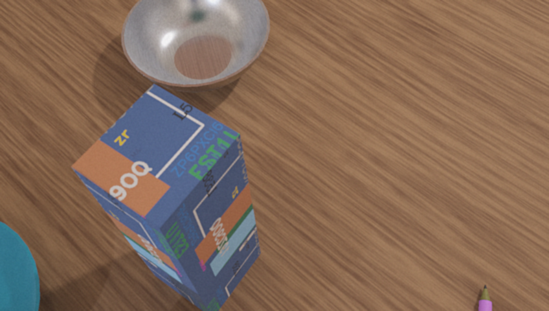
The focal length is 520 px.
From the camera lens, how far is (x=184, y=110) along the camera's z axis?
30.9 centimetres

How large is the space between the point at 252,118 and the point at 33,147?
0.755 ft

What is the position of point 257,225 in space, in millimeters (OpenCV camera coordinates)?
(-15, 65, 488)

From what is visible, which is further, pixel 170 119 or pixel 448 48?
pixel 448 48

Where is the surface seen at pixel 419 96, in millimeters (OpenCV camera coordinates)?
(155, -63, 556)

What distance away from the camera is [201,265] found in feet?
1.163

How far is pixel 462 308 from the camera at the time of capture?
0.443 meters

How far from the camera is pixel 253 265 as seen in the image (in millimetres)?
469

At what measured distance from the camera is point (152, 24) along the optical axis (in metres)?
0.588

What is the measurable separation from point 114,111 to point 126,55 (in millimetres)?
65

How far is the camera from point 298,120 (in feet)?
1.793

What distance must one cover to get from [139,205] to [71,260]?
240 millimetres

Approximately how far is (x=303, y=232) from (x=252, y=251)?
0.192 ft

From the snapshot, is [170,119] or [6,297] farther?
[6,297]

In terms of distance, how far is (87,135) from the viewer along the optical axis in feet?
1.793

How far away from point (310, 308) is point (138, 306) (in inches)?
5.88

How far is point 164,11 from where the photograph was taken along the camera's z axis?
0.595m

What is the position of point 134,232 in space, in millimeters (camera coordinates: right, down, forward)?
(-91, 50, 339)

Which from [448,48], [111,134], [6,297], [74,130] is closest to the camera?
[111,134]

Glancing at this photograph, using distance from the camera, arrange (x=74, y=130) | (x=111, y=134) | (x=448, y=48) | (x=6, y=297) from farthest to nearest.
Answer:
1. (x=448, y=48)
2. (x=74, y=130)
3. (x=6, y=297)
4. (x=111, y=134)

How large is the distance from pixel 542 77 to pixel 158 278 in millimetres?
449

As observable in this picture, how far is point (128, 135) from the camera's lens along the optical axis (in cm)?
30.2

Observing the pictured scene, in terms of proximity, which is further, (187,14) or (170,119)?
(187,14)
